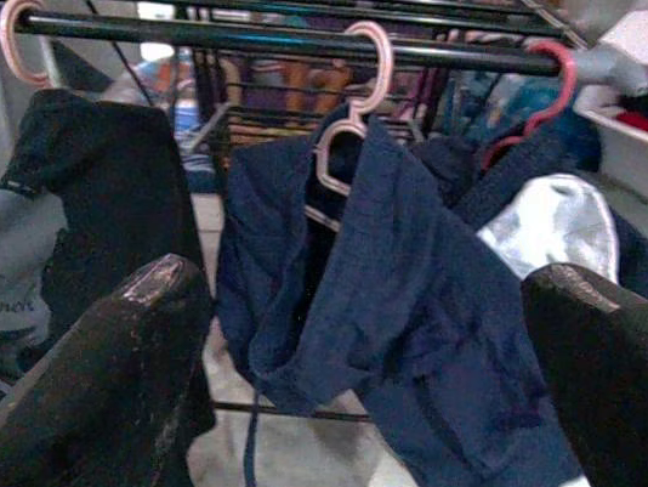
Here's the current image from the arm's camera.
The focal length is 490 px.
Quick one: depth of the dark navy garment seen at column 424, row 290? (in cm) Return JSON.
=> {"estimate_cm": 32.8}
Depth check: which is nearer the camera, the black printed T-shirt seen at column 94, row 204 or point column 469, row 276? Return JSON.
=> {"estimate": "point column 469, row 276"}
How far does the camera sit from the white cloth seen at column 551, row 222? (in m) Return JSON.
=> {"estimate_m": 0.336}
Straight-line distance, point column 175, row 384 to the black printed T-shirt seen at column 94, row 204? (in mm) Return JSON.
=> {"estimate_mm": 386}
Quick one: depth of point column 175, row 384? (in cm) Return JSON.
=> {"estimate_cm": 8.5}
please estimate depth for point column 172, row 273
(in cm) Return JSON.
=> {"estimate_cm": 8.9}
